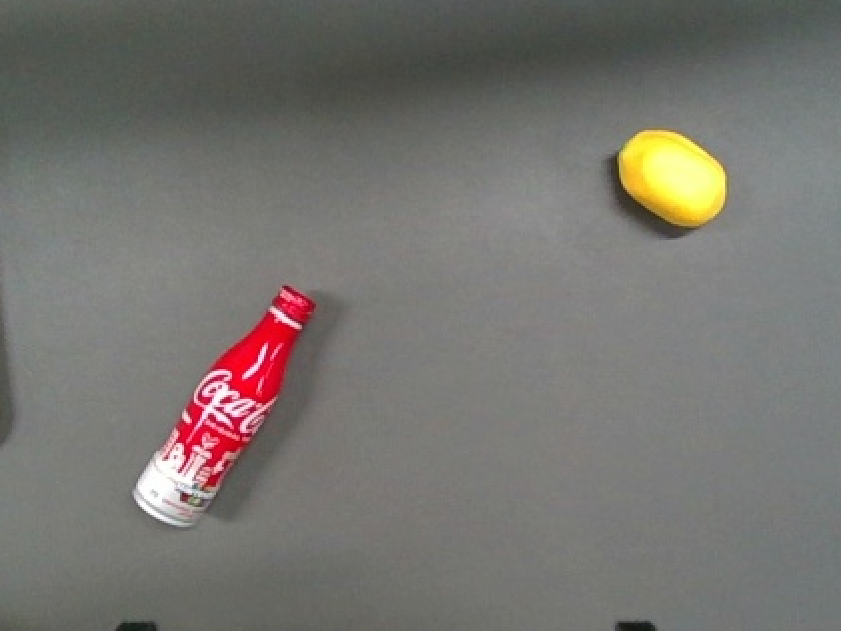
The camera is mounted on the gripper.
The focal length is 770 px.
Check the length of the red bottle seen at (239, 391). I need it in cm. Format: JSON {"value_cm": 19.3}
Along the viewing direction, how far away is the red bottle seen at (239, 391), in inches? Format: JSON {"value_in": 21.5}
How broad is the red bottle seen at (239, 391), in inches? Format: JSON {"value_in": 2.0}
